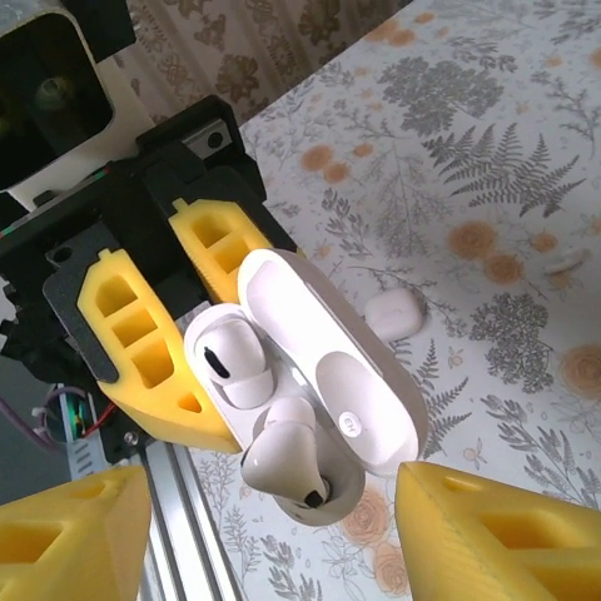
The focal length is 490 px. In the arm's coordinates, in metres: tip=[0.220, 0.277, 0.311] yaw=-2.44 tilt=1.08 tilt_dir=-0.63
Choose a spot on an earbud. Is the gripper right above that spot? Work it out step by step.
Earbud: at (281, 462)
Where the gripper would land: (289, 495)
Offset right in the image ≈ 0.000 m
Offset up in the image ≈ 0.006 m
Image right, in the arm's axes = (cos(yaw), sin(yaw)) = (cos(-2.44), sin(-2.44)) = (-0.764, -0.645)
Image up, in the arm's axes = (-sin(yaw), cos(yaw)) = (0.645, -0.764)
Move = offset right × image right + offset up × image up = 0.000 × (-0.764, -0.645) + 0.006 × (0.645, -0.764) = (0.004, -0.005) m
Goal = tip + move = (0.220, 0.277) + (0.004, -0.005) = (0.224, 0.272) m
Length of the move = √(0.004² + (-0.005)²) = 0.006 m
Lined up (within 0.02 m)? 0.006 < 0.02, so yes
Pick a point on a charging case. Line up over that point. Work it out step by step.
Charging case: at (319, 344)
Where the gripper would land: (289, 495)
Offset right in the image ≈ 0.010 m
Offset up in the image ≈ 0.031 m
Image right, in the arm's axes = (cos(yaw), sin(yaw)) = (cos(-2.44), sin(-2.44)) = (-0.764, -0.645)
Image up, in the arm's axes = (-sin(yaw), cos(yaw)) = (0.645, -0.764)
Move = offset right × image right + offset up × image up = 0.010 × (-0.764, -0.645) + 0.031 × (0.645, -0.764) = (0.012, -0.030) m
Goal = tip + move = (0.220, 0.277) + (0.012, -0.030) = (0.232, 0.247) m
Length of the move = √(0.012² + (-0.030)²) = 0.032 m
Lined up to begin with (within 0.02 m)? 0.032 ≥ 0.02, so no
